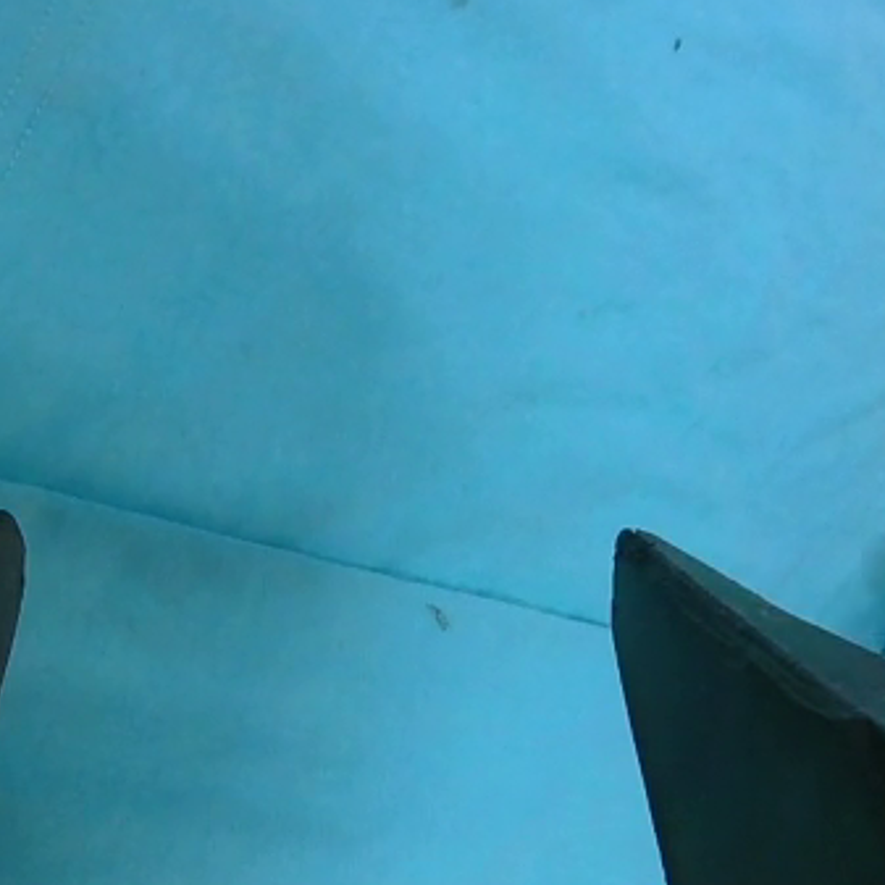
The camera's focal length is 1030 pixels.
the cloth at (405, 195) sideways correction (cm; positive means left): -1.6
